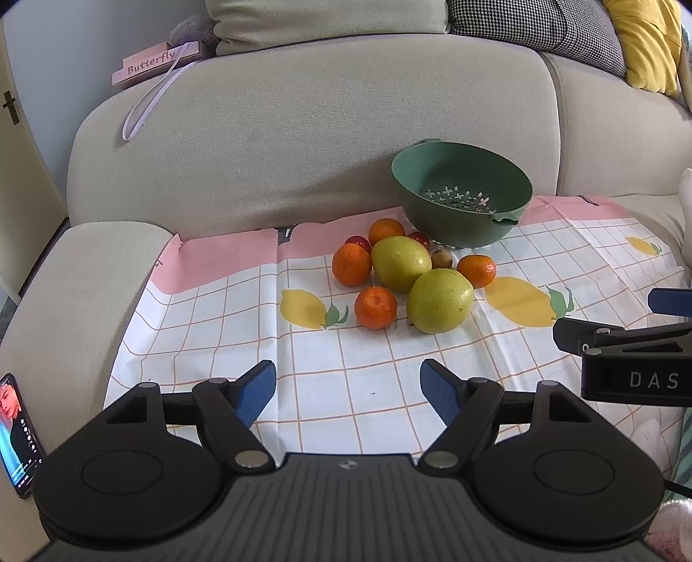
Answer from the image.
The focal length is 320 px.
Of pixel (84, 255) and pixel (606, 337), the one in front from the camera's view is pixel (606, 337).
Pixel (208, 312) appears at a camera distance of three hundred seventy-four millimetres.
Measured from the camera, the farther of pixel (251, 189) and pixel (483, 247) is pixel (251, 189).
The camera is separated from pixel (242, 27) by three hundred seventy-one millimetres.
